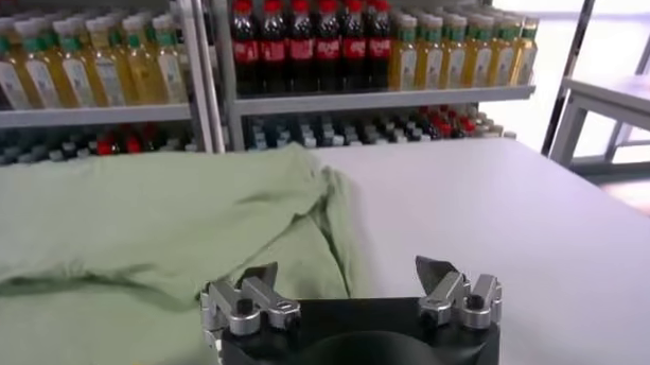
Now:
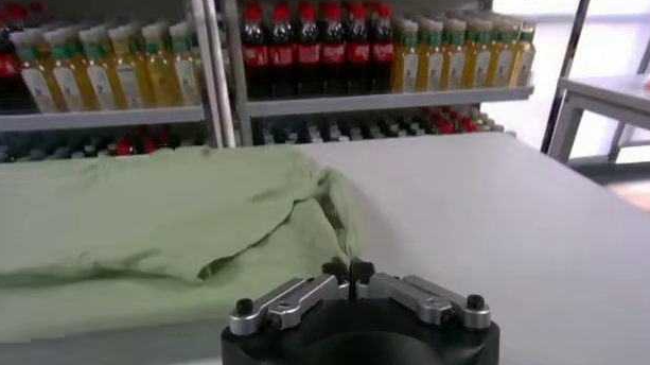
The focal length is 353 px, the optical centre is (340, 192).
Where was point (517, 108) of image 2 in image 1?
[518, 108]
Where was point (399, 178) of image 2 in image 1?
[400, 191]
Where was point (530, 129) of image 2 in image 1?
[531, 131]
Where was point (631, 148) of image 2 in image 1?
[627, 147]
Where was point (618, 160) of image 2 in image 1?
[614, 160]
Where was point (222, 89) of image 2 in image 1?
[209, 85]
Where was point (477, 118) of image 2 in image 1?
[476, 117]
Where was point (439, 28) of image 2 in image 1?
[439, 23]
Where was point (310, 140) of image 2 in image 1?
[302, 139]
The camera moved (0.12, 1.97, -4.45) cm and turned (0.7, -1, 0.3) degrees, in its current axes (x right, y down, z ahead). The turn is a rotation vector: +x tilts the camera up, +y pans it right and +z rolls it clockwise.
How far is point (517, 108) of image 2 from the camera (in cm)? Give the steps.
In image 1: (518, 108)
Lens distortion: small
With the camera's turn undone = (518, 108) rotated by (-0.7, 1, -0.3) degrees = (525, 111)
Shift in x = 525 - 517 = 8 px, too small to triangulate
Depth by eye ≈ 171.2 cm
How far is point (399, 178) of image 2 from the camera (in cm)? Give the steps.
In image 1: (400, 191)
Lens distortion: small
With the camera's turn undone = (400, 191) rotated by (-0.7, 1, -0.3) degrees = (406, 195)
Shift in y = 195 - 178 = 17 px
Pixels from centre = 195 - 192 = 3 px
Depth = (focal length · move down - pixels from centre · move ahead) / shift = (353 · 1.97 - 3 · (-4.45)) / 17 = (695.41 - (-13.35)) / 17 = 708.76 / 17 = 41.7 cm
